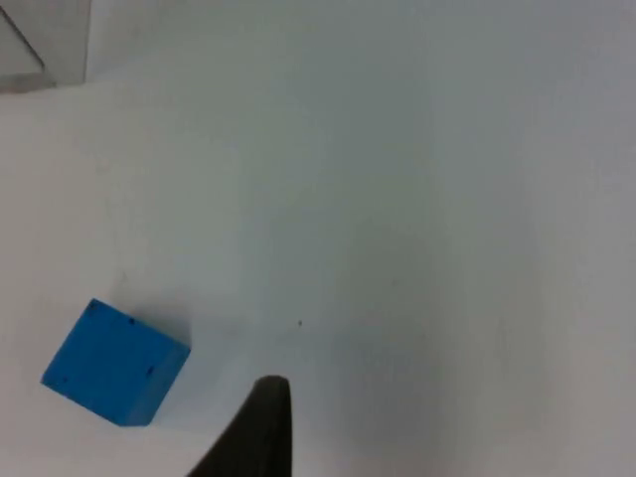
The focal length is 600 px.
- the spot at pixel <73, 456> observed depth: 34.5 cm
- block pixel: <114, 363>
